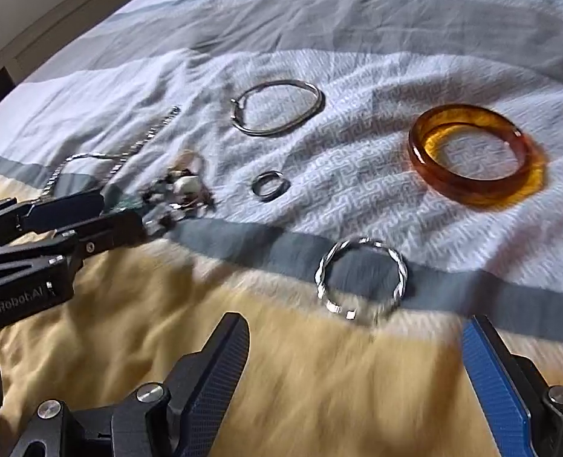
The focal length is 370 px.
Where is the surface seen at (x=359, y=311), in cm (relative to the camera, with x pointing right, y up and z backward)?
(3.2, -3.5, -15.1)

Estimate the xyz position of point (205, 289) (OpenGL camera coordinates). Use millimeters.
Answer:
(-39, -31, -185)

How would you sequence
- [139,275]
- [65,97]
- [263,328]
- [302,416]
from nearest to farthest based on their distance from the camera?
[302,416] → [263,328] → [139,275] → [65,97]

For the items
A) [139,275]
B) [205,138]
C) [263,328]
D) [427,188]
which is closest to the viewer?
[263,328]

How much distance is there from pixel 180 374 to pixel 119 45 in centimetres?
58.2

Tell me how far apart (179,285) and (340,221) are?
9.1 centimetres

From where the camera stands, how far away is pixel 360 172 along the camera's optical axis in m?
0.196

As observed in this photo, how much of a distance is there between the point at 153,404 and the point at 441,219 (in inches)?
5.83

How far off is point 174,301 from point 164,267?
0.024 meters

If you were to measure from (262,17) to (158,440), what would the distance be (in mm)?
437

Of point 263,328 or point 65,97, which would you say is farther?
point 65,97

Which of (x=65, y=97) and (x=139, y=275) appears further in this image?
(x=65, y=97)

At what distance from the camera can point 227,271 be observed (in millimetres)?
186

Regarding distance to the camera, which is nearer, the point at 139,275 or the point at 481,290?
the point at 481,290

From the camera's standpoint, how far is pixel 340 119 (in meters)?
0.225

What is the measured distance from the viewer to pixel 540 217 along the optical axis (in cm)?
15.0

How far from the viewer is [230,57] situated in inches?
13.19

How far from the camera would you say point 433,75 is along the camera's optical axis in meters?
0.226

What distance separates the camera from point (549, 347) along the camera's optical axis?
0.114 m

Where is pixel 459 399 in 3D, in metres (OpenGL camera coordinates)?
(0.063, -0.065, -0.116)

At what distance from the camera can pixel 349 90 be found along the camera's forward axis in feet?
0.817

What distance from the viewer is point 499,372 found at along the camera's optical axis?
0.077m

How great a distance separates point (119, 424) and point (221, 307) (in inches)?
4.14
